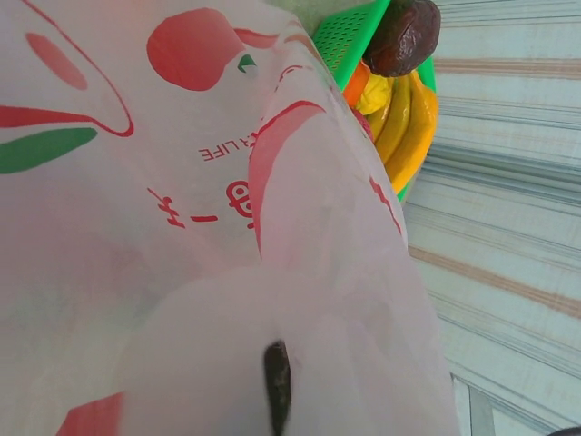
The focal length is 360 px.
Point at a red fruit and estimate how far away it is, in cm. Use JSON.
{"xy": [192, 45], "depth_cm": 25.2}
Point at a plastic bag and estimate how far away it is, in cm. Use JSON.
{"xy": [174, 79], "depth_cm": 24.5}
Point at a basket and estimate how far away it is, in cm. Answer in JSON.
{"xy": [341, 38], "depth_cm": 36.7}
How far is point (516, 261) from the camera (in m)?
0.75
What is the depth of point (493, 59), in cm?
59.8
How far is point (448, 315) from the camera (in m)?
0.76
